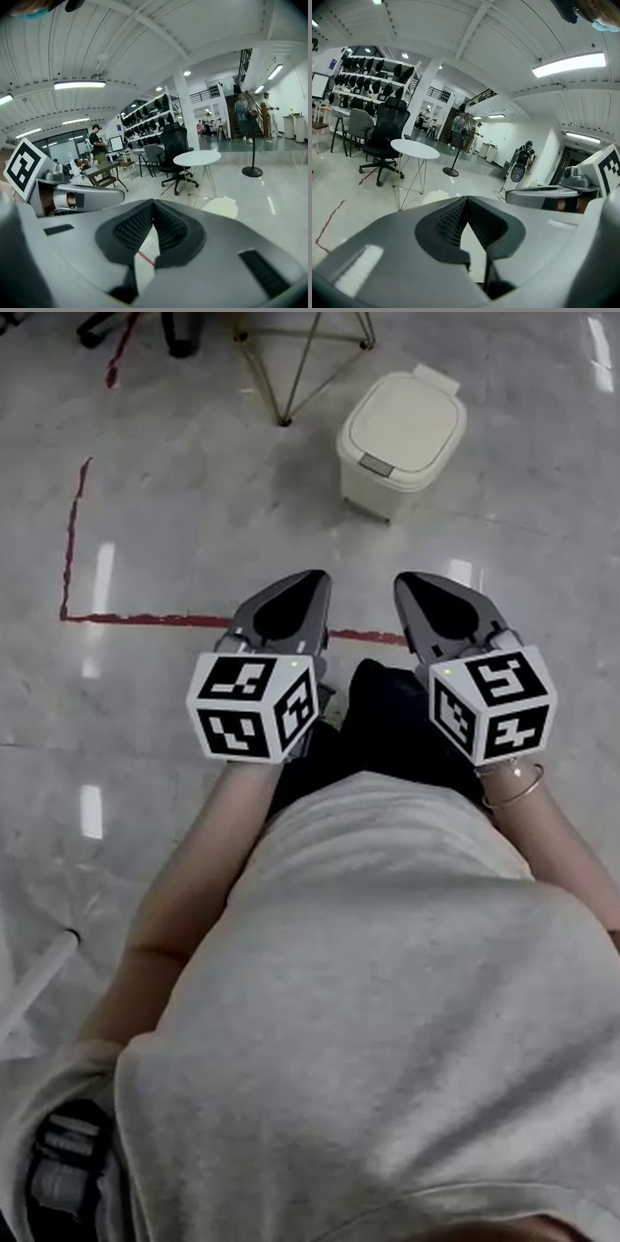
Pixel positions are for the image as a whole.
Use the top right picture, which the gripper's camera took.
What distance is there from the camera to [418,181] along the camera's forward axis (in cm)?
135.6

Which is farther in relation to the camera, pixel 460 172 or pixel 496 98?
pixel 496 98

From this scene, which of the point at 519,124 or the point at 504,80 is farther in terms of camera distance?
the point at 519,124

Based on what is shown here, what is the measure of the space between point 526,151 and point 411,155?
92.47 inches

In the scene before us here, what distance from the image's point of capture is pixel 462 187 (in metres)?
1.76

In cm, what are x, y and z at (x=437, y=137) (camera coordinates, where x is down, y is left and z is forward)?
(-72.5, 130.3, 398.0)

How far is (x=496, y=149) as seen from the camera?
411.7 centimetres

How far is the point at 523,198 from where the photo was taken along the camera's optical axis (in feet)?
0.35

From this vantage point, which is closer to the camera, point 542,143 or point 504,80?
point 504,80

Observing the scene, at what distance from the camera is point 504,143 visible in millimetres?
4034

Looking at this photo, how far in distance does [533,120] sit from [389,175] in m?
4.52

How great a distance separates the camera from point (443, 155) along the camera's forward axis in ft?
8.02

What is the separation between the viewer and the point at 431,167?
2044 millimetres

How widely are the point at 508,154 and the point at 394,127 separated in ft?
12.67

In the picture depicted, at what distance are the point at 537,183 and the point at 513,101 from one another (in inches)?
111.79

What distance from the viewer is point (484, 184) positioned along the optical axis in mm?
2265

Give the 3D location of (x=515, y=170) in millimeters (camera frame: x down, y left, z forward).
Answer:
(414, -1224, 2044)
